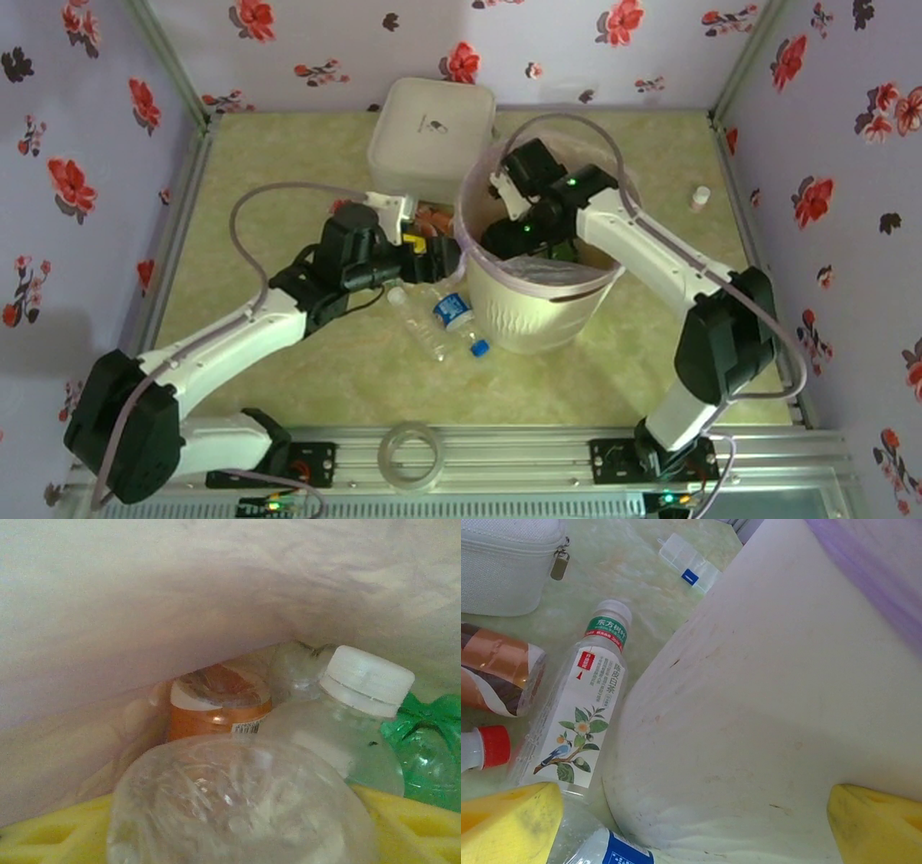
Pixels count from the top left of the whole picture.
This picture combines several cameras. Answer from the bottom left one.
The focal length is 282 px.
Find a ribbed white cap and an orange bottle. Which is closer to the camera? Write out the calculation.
Ribbed white cap: at (364, 684), depth ≈ 9.2 cm
Orange bottle: at (216, 713), depth ≈ 13.7 cm
Compare the depths: 9.2 < 13.7
Closer to the camera: ribbed white cap
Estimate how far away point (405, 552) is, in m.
0.07
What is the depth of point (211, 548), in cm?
6.0
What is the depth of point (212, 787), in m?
0.07
